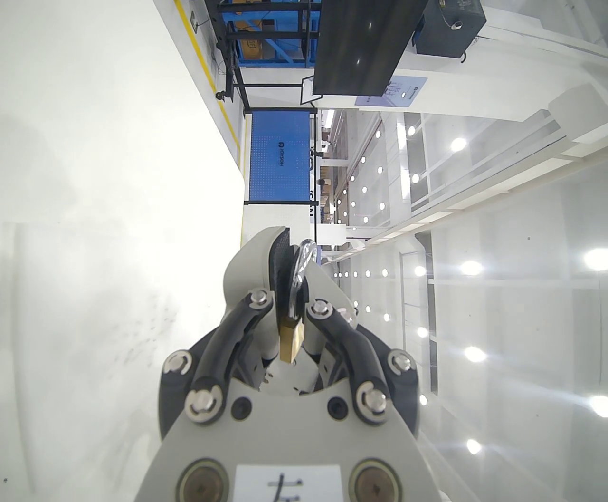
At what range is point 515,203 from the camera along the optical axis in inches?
195.44

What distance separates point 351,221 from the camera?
25.759 ft

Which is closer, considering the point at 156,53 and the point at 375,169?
the point at 156,53

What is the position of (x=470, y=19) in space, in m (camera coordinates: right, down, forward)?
(1.848, -2.446, 2.089)

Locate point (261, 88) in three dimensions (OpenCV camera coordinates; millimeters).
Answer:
(-447, -2227, 3022)

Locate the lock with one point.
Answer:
[291,339]

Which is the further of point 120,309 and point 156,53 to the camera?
point 156,53

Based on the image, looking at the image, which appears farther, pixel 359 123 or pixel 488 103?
pixel 359 123

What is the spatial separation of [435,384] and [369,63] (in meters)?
7.900

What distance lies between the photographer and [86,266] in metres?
0.185

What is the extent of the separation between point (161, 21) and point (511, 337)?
6.987 metres

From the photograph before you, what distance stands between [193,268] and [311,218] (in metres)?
3.068

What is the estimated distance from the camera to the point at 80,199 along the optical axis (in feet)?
0.578

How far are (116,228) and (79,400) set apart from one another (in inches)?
6.14

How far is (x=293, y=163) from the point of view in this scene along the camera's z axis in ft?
11.125

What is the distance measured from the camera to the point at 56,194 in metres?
0.154

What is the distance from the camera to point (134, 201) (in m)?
0.241

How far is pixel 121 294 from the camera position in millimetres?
227
